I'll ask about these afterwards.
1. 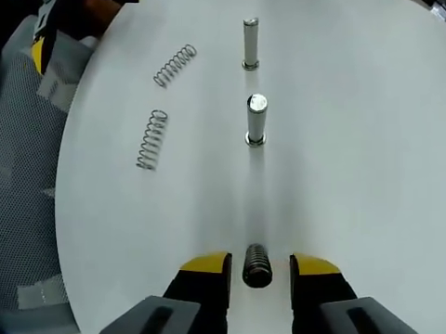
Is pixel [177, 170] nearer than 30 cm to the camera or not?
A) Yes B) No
A
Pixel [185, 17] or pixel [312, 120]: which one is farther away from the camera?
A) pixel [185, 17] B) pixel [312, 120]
A
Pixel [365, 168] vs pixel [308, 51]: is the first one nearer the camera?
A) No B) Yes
B
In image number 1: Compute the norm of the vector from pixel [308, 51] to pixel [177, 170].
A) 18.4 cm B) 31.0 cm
A
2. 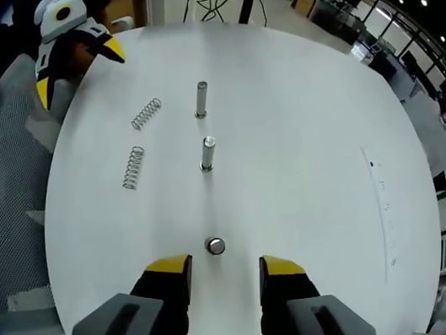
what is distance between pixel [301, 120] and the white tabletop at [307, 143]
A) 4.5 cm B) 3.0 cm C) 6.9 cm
A
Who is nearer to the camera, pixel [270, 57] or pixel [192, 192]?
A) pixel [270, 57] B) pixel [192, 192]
B
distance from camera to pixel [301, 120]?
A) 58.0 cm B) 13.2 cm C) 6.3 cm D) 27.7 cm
D
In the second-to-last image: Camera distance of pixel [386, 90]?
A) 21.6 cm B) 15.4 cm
B
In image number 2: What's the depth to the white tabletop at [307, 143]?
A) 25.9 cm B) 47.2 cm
A
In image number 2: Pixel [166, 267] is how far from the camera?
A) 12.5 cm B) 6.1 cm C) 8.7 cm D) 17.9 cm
C
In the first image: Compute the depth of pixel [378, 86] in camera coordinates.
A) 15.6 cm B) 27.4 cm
A
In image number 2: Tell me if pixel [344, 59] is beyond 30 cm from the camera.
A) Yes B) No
A
